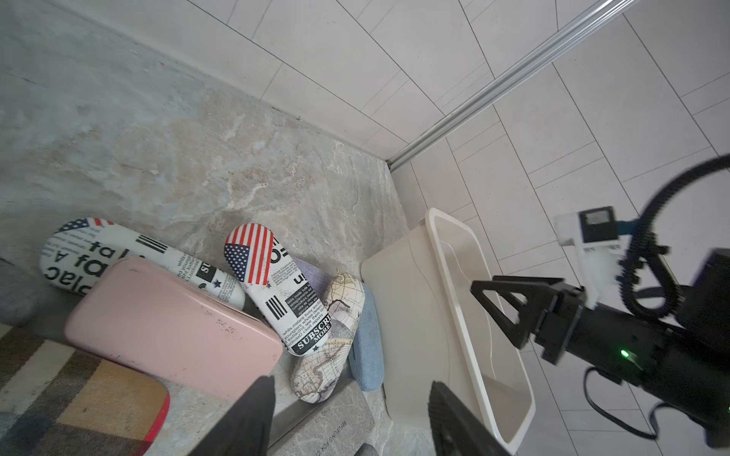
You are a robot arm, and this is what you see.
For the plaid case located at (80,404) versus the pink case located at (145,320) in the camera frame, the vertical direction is down.
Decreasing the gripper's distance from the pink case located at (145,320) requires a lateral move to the left.
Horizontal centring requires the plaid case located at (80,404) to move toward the right.
